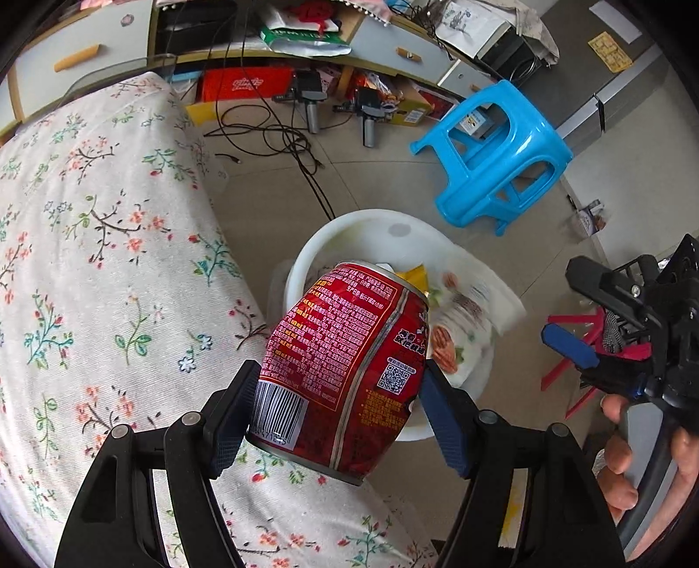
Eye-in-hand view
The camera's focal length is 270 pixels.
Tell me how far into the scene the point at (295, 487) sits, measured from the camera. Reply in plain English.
About 11.3cm.

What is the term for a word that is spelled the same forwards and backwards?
A palindrome

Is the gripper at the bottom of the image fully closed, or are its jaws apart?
Apart, around an object

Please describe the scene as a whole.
The scene is an indoor room in which a gripper holds a red can over a white bin containing discarded packaging. A white cloth with a floral pattern covers the surface on the left, and a blue plastic stool stands on the tiled floor. Cables, drawers and assorted items are visible in the background, and a hand holding a black device appears at the right.

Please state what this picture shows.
The picture shows a black gripper holding a dented red can above a white bin, beside a surface covered with floral fabric.

